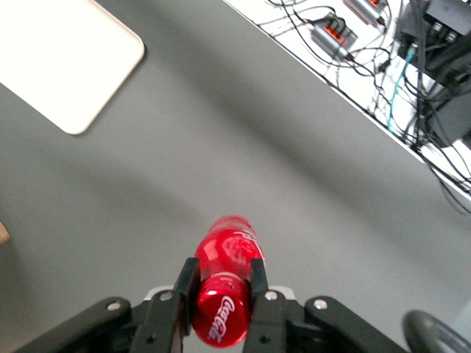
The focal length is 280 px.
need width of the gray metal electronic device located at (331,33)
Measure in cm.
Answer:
9.7 cm
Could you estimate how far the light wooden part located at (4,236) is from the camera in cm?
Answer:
61.3 cm
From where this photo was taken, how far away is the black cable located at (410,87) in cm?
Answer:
66.3 cm
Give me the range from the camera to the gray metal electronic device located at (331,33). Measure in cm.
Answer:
64.7 cm
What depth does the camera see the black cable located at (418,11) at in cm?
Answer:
62.9 cm
